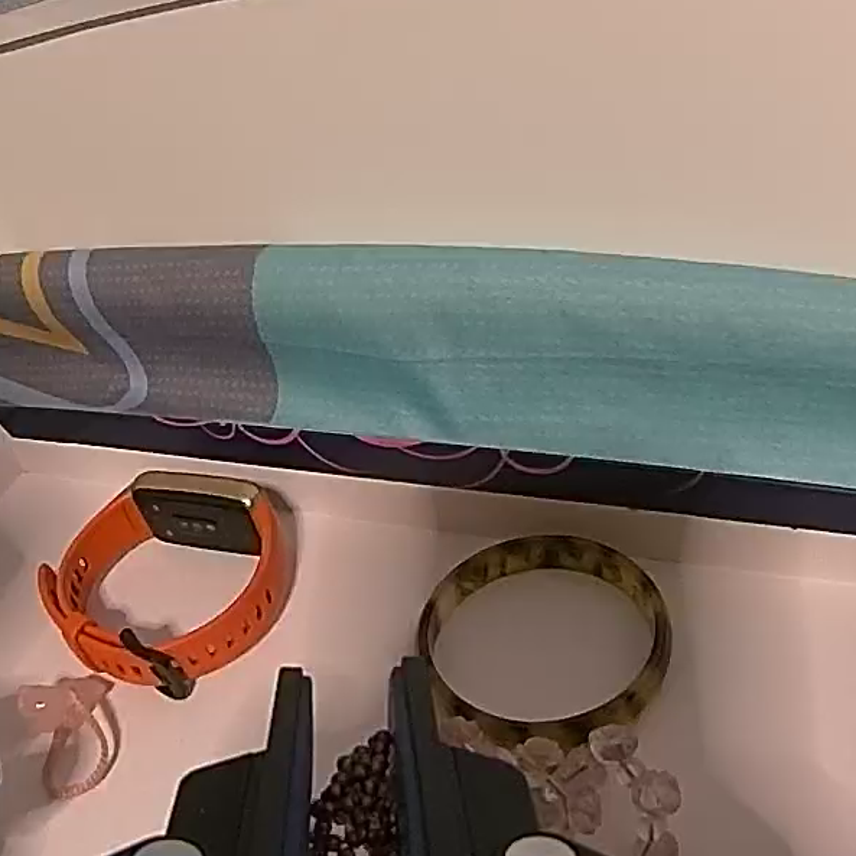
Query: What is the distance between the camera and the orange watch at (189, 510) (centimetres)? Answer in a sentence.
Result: Looking through the camera, the orange watch at (189, 510) is about 25.0 centimetres away.
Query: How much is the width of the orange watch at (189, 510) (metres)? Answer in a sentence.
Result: The orange watch at (189, 510) measures 0.068 metres across.
